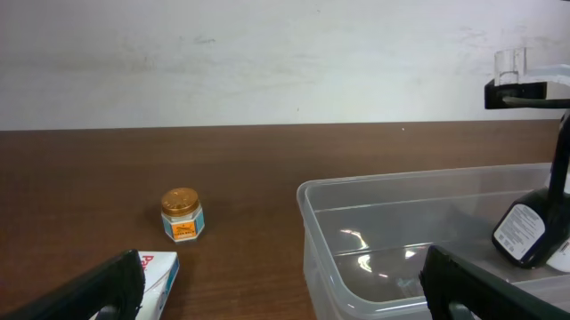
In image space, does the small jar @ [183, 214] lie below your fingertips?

No

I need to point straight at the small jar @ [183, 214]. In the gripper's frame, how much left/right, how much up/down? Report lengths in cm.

10.9 cm left / 11.3 cm down

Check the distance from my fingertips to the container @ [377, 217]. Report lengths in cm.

Around 22.3 cm

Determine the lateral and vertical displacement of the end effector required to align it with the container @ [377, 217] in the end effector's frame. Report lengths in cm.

9.3 cm right / 11.0 cm down

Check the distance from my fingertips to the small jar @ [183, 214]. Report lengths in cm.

Around 23.7 cm

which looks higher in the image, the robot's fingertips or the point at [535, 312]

The robot's fingertips

